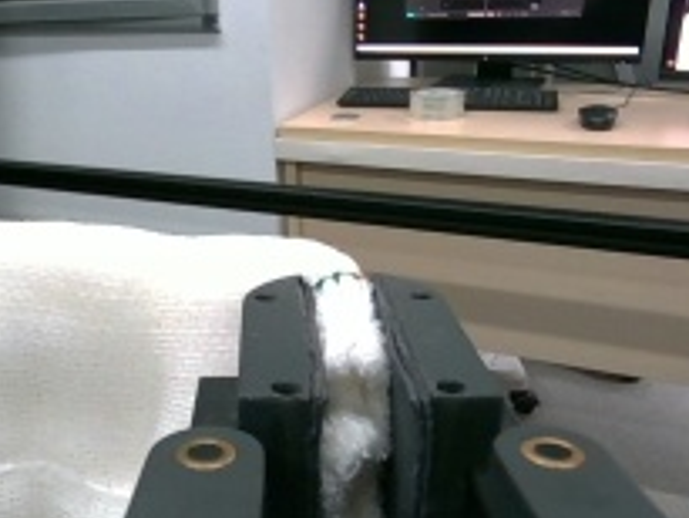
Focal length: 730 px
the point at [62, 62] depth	1488 millimeters
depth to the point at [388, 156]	1308 millimeters
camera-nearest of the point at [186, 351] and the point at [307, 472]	the point at [307, 472]
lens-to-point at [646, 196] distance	1193 millimeters
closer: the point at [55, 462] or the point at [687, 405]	the point at [55, 462]
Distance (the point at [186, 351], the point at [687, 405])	1934 millimeters
